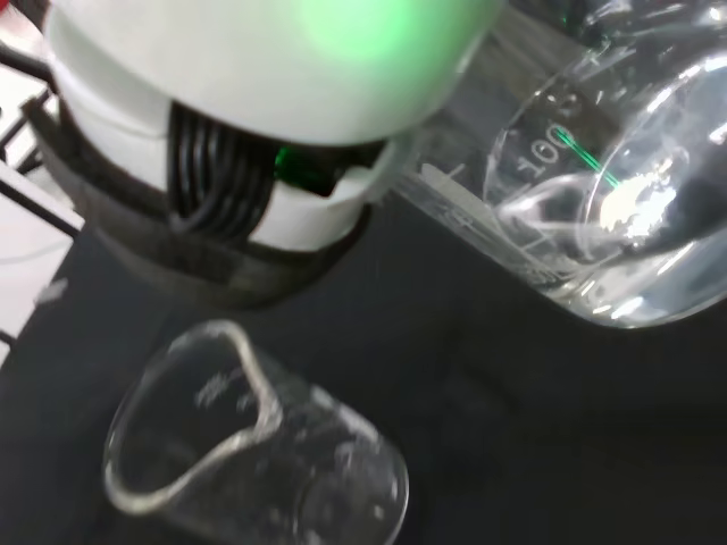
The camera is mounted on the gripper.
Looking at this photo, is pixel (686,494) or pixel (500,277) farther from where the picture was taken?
Farther: pixel (500,277)
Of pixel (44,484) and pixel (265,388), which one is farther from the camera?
The more distant is pixel (44,484).
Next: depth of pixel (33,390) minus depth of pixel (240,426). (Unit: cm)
Pixel (33,390) sits 17.9 centimetres further back.
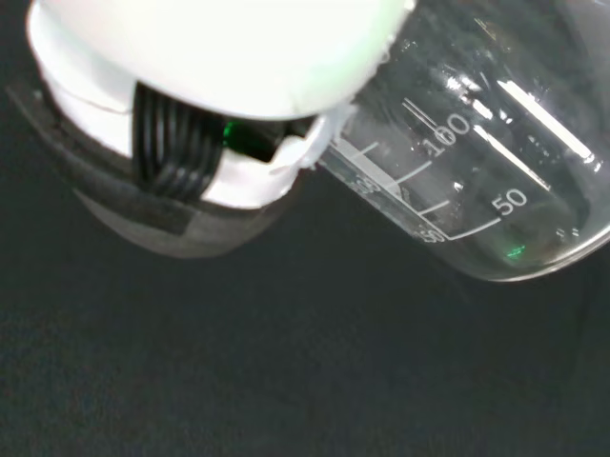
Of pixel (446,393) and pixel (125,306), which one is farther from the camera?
The more distant is pixel (446,393).
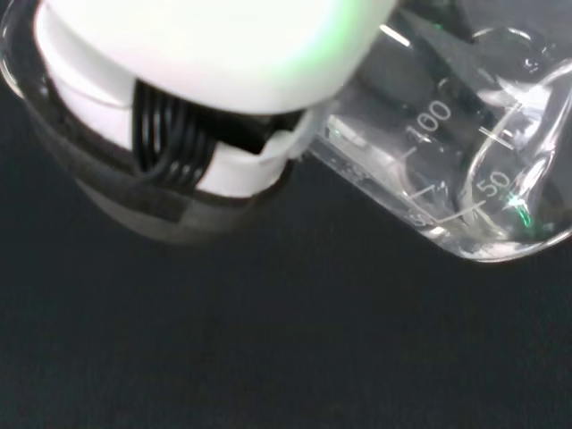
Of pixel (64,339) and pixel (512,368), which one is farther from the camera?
The more distant is pixel (64,339).
